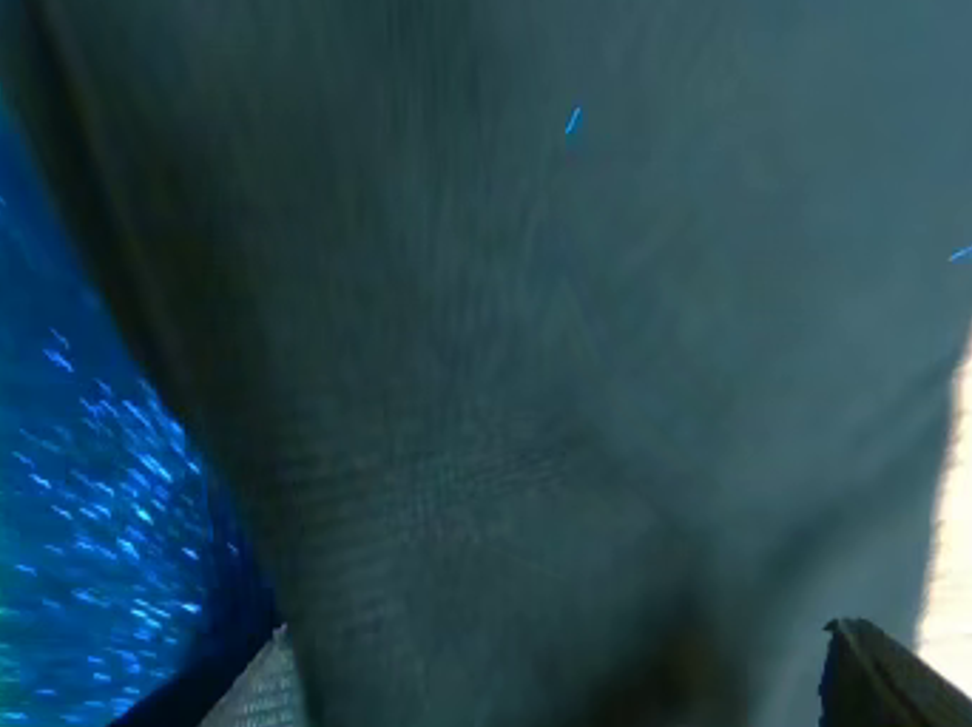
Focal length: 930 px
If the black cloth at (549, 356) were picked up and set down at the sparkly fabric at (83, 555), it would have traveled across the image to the left.
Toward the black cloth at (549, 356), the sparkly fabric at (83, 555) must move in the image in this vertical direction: up.
